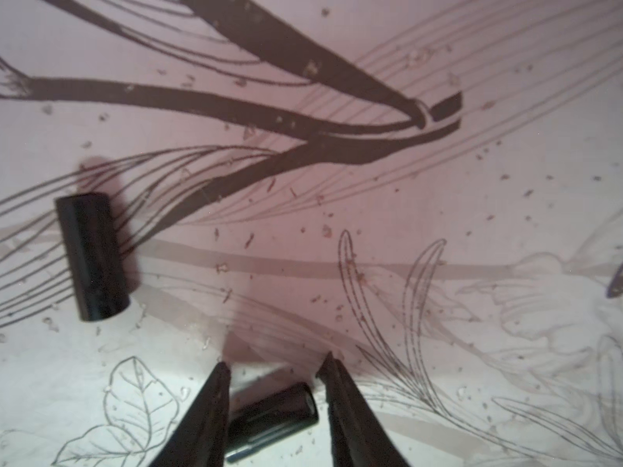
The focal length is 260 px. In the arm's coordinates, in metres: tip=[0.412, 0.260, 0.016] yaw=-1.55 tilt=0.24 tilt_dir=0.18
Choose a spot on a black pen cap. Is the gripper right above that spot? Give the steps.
Black pen cap: at (274, 413)
Where the gripper would land: (274, 372)
Error right in the image ~ 0.000 m
Error up in the image ~ -0.012 m
Image right, in the arm's axes = (cos(yaw), sin(yaw)) = (cos(-1.55), sin(-1.55)) = (0.021, -1.000)
Image up, in the arm's axes = (-sin(yaw), cos(yaw)) = (1.000, 0.021)
Move = error right * image right + error up * image up = 0.000 * (0.021, -1.000) + (-0.012) * (1.000, 0.021) = (-0.012, 0.000) m
New position = tip + move = (0.412, 0.260) + (-0.012, 0.000) = (0.400, 0.260) m
Distance to move = sqrt((-0.012)**2 + 0.000**2) = 0.012 m
Lined up (within 0.02 m)? 0.012 < 0.02, so yes
